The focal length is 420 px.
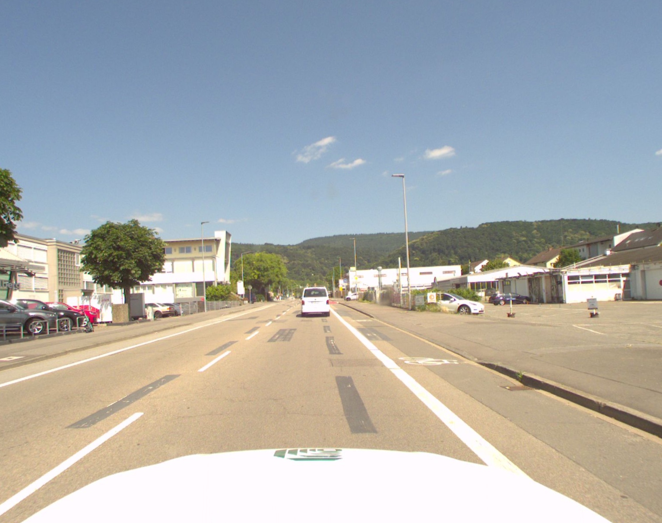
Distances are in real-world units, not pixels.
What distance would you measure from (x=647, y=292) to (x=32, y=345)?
52302 millimetres

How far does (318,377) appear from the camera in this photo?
7.47 metres

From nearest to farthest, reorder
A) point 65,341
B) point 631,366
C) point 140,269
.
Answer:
point 631,366
point 65,341
point 140,269

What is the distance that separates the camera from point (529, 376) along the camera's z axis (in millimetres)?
7324

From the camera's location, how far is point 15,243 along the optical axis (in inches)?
572

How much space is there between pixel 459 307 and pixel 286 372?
73.1ft

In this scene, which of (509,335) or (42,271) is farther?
(42,271)

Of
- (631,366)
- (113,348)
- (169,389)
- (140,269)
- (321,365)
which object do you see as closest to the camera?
(169,389)

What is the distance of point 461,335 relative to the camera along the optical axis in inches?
528

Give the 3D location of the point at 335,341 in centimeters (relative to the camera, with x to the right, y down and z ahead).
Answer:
(9, 251, 1310)

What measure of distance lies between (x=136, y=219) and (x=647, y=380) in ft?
89.9

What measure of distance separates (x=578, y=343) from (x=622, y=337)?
244 centimetres

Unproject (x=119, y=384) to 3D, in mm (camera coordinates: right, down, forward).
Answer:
(-3823, 2178, 7146)

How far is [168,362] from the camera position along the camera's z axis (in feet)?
31.1

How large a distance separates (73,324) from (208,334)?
9.51 metres

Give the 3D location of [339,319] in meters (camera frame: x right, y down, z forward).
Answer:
(0.38, 3.29, 23.58)

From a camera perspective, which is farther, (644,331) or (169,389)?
(644,331)

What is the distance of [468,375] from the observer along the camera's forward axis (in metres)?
7.82

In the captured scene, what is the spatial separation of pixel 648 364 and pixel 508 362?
2.16 meters

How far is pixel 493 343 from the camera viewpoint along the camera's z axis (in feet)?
36.6

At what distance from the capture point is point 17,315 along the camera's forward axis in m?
17.2

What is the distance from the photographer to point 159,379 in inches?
292

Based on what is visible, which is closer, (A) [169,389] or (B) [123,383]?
(A) [169,389]
